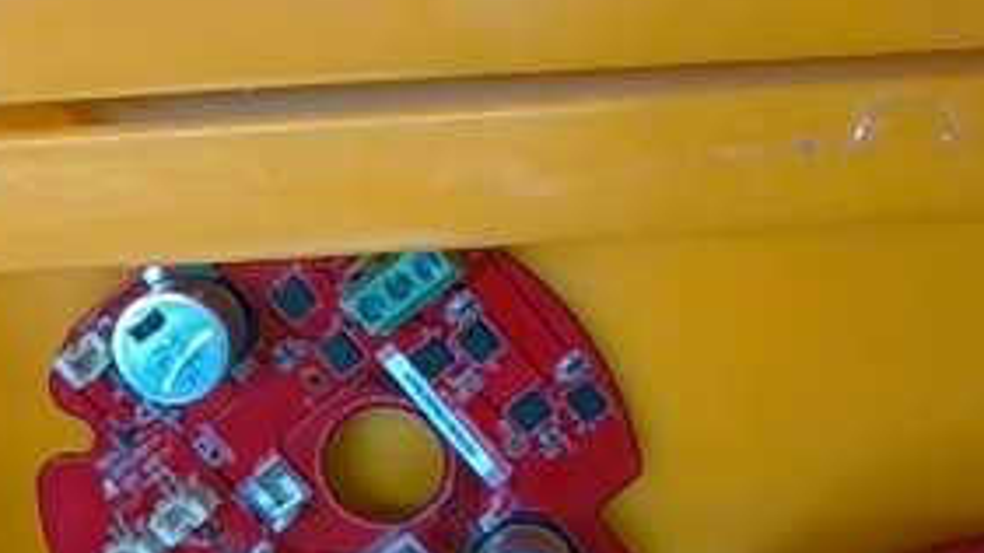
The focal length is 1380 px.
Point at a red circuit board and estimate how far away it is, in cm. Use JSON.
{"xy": [523, 400], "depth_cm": 21.5}
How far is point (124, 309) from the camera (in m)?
0.199
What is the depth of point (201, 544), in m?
0.215
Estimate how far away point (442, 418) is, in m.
0.214
